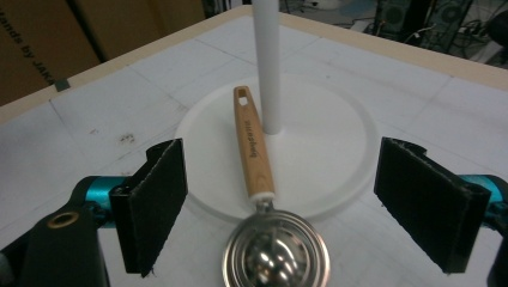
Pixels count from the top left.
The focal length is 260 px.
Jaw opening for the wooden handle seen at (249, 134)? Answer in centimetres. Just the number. 2.2
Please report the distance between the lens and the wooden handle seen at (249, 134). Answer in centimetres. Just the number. 22.9
